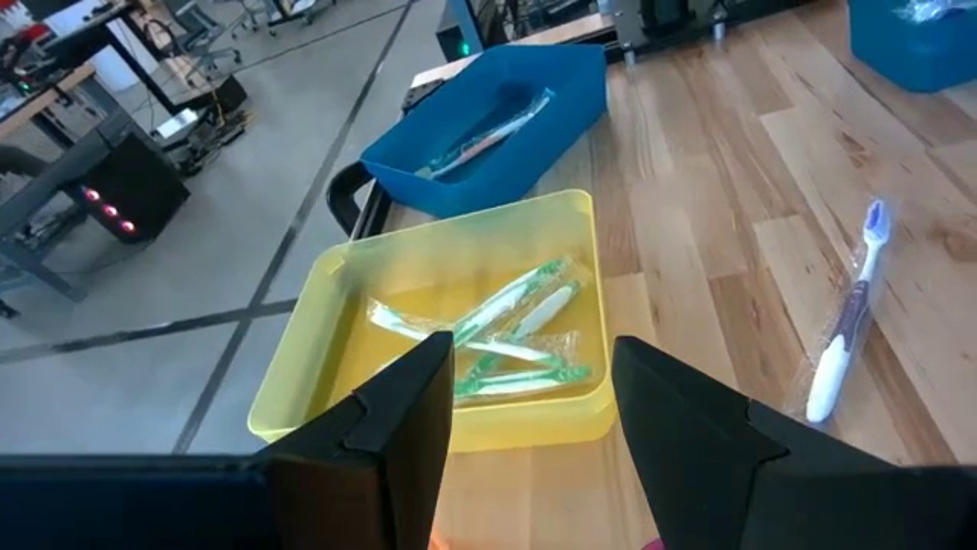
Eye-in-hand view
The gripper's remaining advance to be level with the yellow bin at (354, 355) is thirty centimetres.
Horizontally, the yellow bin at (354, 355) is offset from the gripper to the left.
